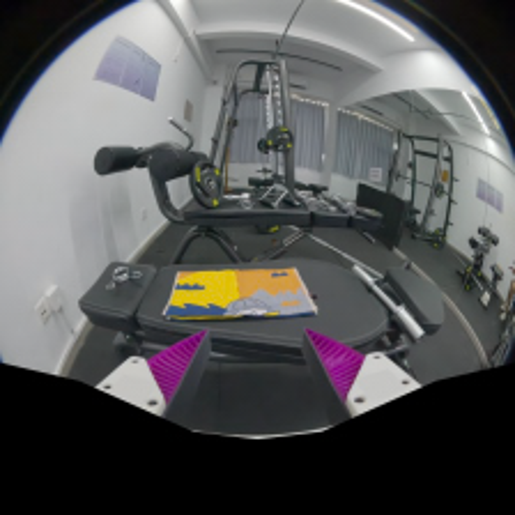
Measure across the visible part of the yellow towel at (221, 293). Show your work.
Actual size ≈ 35.9 cm
Edges: (170, 295), (306, 292)
Size in the image = √((306 − 170)² + (295 − 292)²) = 136 px
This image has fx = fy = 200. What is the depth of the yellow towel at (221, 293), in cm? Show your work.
Depth = focal length × actual size ÷ size in the image = 200 × 35.9 ÷ 136 = 52.8 cm
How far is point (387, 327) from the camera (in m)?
0.531
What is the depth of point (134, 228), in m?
1.505
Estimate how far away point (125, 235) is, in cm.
134.9
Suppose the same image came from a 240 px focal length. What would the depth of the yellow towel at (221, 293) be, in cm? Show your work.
Depth = focal length × actual size ÷ size in the image = 240 × 35.9 ÷ 136 = 63.4 cm
